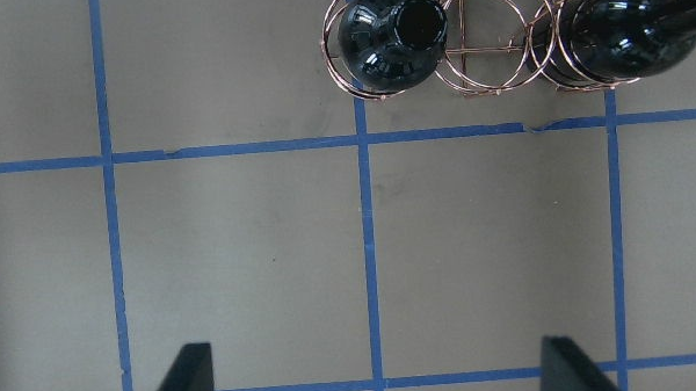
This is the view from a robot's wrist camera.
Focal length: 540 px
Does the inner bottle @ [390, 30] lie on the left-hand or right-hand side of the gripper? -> right
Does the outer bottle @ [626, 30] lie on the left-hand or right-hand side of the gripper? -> right
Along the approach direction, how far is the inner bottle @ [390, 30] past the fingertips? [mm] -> 119 mm
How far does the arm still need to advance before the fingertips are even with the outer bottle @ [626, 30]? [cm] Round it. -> 20 cm
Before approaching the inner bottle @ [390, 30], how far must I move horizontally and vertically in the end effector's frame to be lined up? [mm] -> right 16 mm / up 106 mm
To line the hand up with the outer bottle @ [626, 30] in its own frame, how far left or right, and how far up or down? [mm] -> right 175 mm / up 115 mm
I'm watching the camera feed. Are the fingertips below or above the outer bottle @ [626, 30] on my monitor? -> below
